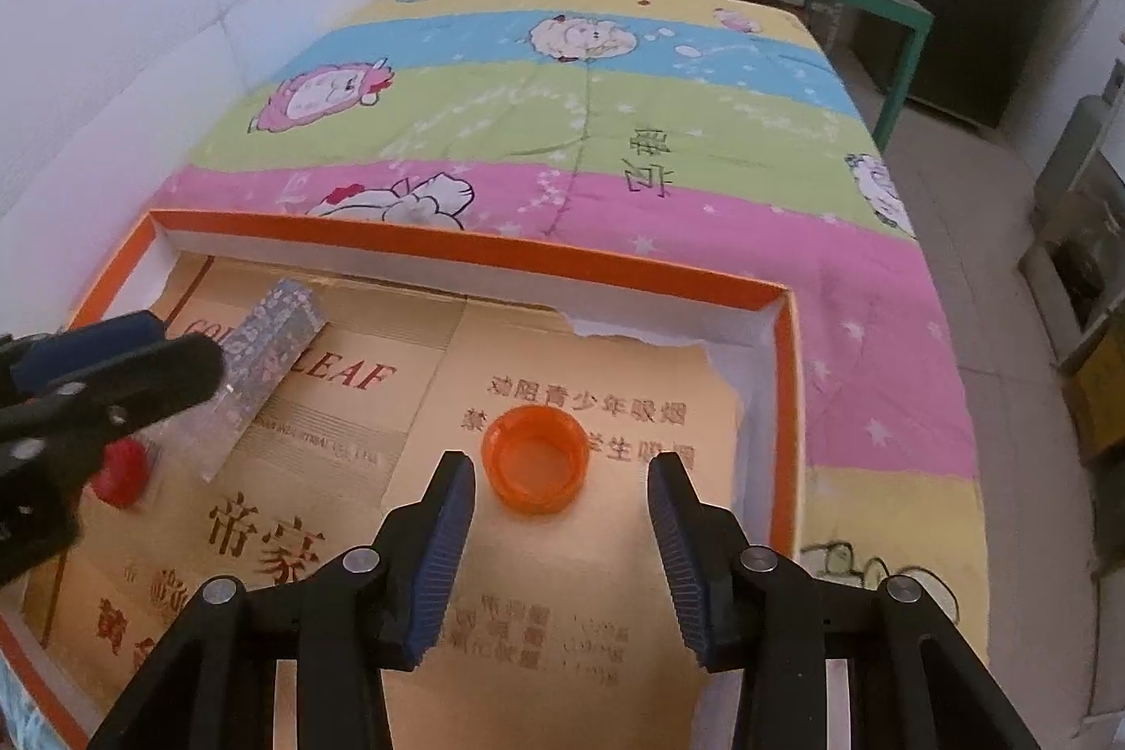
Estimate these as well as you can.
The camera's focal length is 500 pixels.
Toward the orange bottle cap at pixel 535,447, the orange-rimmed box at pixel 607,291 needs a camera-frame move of 23 mm to the left, 47 mm down and 22 mm back.
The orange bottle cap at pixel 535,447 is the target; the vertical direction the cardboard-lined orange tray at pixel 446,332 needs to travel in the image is down.
